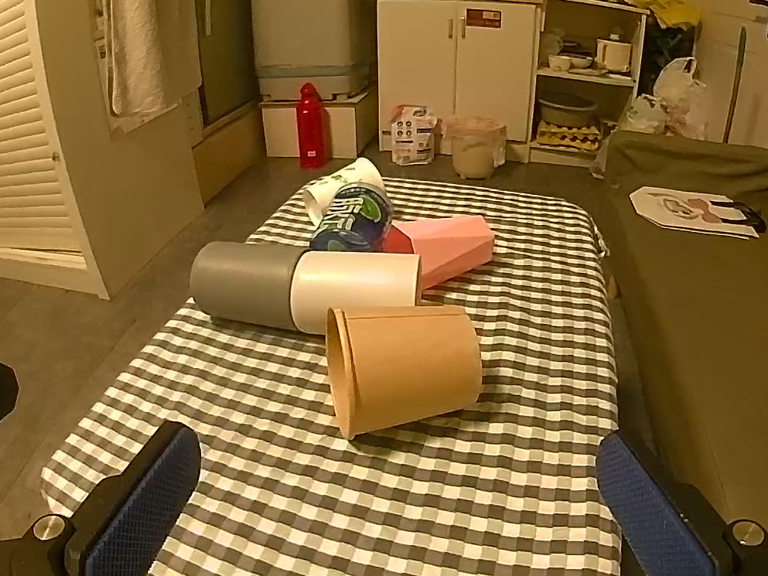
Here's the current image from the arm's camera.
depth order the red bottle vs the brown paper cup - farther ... red bottle
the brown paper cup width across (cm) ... 7.3
